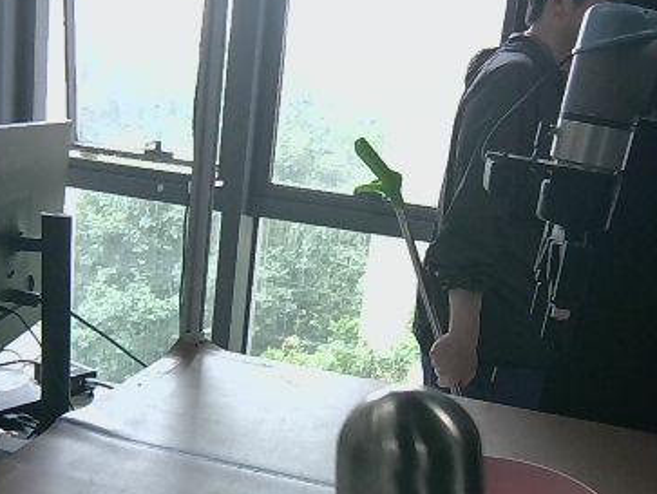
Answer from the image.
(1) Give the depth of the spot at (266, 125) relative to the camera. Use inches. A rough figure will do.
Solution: 113 in
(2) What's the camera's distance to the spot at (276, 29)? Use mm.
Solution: 2816 mm
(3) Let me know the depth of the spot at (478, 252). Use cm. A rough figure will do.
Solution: 144 cm
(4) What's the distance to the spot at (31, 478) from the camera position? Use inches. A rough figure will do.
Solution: 36 in
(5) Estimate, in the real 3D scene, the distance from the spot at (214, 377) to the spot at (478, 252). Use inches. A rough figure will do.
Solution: 20 in
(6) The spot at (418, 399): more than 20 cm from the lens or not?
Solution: no
